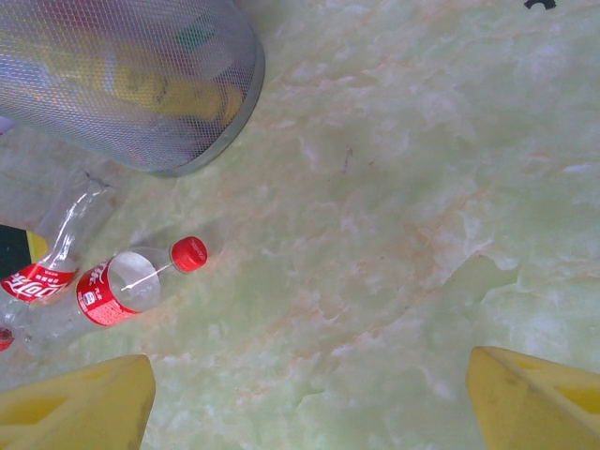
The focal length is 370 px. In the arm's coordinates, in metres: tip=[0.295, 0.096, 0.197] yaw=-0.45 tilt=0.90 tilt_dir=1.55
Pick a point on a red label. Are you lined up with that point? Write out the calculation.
Red label: at (100, 307)
Going straight down, the gripper lands at: (436, 361)
Gap right in the image ≈ -0.278 m
Gap up in the image ≈ 0.052 m
Image right, in the arm's axes = (cos(yaw), sin(yaw)) = (cos(-0.45), sin(-0.45)) = (0.900, -0.435)
Image up, in the arm's axes = (-sin(yaw), cos(yaw)) = (0.435, 0.900)
Move = gap right · image right + gap up · image up = -0.278 · (0.900, -0.435) + 0.052 · (0.435, 0.900) = (-0.228, 0.168) m
New position = tip + move = (0.295, 0.096) + (-0.228, 0.168) = (0.067, 0.264) m
Distance to move = √((-0.228)² + 0.168²) = 0.283 m
Lined up (within 0.02 m)? 0.283 ≥ 0.02, so no
